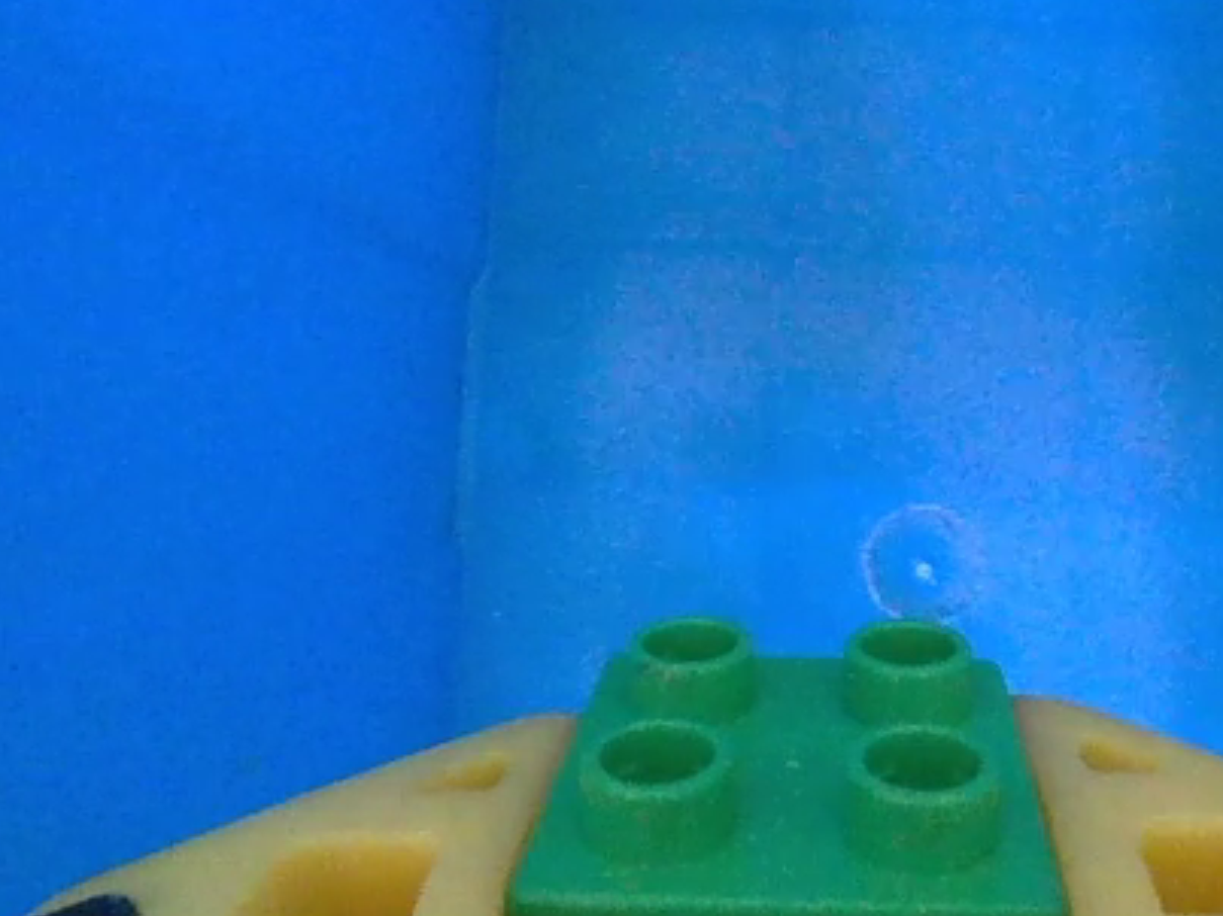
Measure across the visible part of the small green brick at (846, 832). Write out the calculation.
Actual size ≈ 3.0 cm
Edge pixels: (535, 832), (1045, 832)
Size in pixels = 1045 - 535 = 510 px
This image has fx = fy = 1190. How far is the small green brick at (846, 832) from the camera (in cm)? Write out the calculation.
Distance = focal length × actual size / size in pixels = 1190 × 3.0 / 510 = 7.0 cm
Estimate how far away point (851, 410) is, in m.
0.164
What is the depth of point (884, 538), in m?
0.162
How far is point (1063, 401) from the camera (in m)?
0.164
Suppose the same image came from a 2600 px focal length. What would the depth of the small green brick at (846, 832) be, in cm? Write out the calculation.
Distance = focal length × actual size / size in pixels = 2600 × 3.0 / 510 = 15.3 cm
